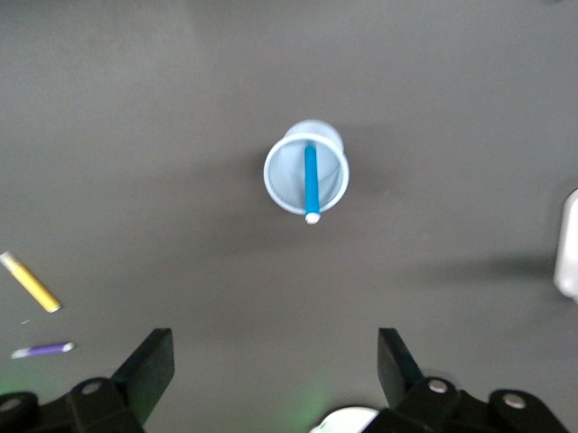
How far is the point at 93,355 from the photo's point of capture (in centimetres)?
70.0

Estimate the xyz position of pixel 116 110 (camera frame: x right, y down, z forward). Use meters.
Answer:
(-0.238, -0.146, 0.471)

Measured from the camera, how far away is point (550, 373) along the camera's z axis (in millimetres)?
577

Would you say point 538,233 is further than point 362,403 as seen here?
No

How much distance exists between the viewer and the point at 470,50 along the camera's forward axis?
0.391 metres

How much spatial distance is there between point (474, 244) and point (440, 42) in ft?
0.899

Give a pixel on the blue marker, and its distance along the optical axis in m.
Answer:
(312, 180), 0.391 m

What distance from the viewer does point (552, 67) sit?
38.9 centimetres

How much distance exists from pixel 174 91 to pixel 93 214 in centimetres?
24.7

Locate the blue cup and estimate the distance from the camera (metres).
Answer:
(281, 185), 0.413 metres

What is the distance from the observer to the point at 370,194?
0.480 m

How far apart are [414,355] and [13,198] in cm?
71.1

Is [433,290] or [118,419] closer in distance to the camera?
[118,419]

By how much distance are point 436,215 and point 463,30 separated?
227 millimetres

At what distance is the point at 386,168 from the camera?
46.1cm

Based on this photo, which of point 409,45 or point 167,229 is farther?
point 167,229

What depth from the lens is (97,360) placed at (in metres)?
0.703

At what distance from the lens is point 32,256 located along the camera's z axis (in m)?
0.604

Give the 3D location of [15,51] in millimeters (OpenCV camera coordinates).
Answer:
(-360, -217, 453)
